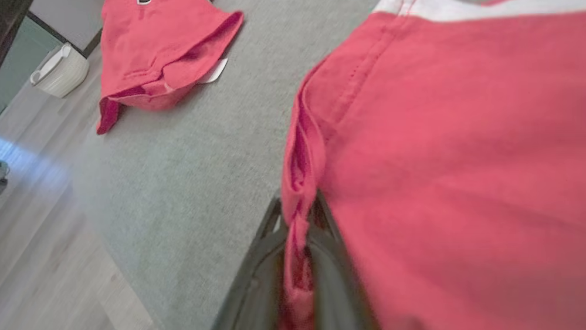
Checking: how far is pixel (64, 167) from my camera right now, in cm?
Looks like 138 centimeters.
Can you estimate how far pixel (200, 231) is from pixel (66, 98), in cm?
The distance is about 212 centimeters.
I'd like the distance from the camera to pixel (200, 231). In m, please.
It's 0.20 meters away.
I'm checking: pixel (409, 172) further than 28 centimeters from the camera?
no
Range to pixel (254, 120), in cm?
It's 21 centimeters away.
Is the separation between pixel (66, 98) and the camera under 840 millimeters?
no
